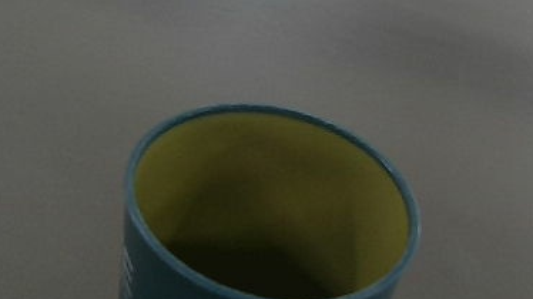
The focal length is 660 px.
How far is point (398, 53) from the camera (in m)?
0.492
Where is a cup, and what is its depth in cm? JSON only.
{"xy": [272, 229], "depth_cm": 23.0}
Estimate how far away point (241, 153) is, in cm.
21.8
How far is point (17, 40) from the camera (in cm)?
41.9
